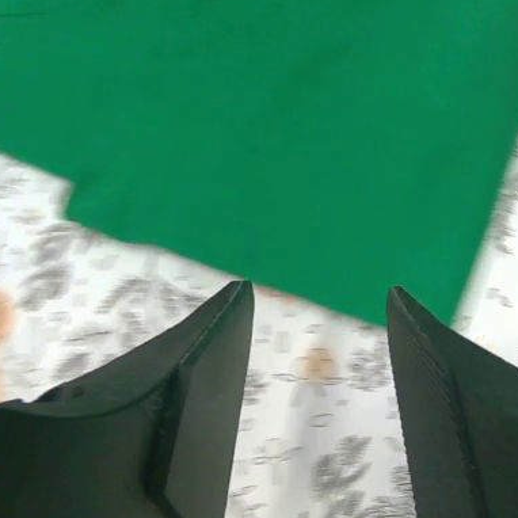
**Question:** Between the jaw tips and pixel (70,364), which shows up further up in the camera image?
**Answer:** The jaw tips are further up in the camera image.

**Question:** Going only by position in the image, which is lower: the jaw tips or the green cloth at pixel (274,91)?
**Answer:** The jaw tips are lower in the image.

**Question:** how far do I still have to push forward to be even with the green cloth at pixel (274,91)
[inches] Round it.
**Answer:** Counting only the direction the gripper points, the green cloth at pixel (274,91) is ahead of the jaw tips by 4 inches.

